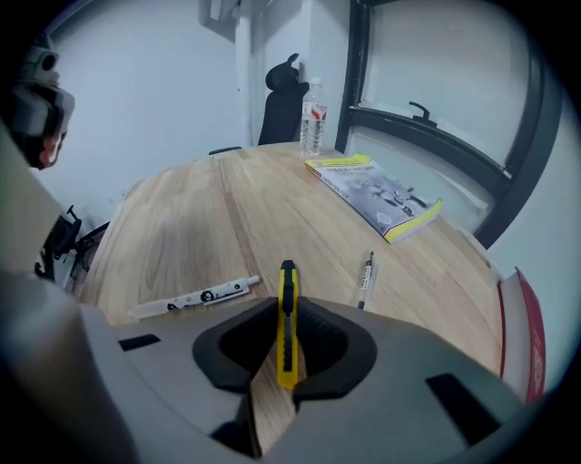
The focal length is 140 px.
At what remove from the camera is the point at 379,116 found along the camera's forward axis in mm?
508

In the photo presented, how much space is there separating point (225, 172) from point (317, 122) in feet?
0.949

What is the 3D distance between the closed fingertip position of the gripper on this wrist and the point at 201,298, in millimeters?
69

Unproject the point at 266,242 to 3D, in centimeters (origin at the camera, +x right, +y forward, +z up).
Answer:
(-2.5, 15.7, -1.4)

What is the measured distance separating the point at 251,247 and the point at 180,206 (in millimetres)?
176

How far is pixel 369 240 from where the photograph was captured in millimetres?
161

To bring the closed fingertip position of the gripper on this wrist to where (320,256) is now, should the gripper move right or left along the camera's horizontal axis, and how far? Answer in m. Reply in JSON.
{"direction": "right", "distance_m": 0.043}

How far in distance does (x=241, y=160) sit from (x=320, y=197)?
10.79 inches

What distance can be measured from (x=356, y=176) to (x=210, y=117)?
4.804 ft

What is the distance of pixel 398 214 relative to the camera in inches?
6.95

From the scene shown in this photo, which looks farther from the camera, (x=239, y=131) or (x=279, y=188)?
(x=239, y=131)

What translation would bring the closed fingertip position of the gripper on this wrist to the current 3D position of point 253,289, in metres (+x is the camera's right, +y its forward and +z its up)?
(-0.024, 0.012, -0.002)

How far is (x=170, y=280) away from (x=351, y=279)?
19.2cm

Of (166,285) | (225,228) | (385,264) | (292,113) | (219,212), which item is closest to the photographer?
(166,285)

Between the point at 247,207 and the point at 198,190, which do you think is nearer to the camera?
the point at 247,207

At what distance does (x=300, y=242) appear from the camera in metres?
0.158

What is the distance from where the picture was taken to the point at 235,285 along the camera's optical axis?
0.366 feet

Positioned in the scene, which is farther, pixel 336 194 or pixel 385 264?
pixel 336 194

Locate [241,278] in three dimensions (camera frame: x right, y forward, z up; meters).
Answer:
(-0.045, 0.125, -0.047)

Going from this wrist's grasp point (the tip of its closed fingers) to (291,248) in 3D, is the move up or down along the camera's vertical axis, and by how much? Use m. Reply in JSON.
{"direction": "up", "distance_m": 0.032}

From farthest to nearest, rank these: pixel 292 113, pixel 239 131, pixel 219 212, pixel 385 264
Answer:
1. pixel 239 131
2. pixel 292 113
3. pixel 219 212
4. pixel 385 264

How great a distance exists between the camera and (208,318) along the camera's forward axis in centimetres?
6.1

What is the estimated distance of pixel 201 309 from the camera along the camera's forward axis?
101mm

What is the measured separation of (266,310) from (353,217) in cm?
17.3

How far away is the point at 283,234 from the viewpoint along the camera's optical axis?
0.167 m

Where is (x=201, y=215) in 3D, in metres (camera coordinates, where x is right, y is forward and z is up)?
(-0.132, 0.191, 0.023)

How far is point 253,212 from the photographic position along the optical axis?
19.5 centimetres
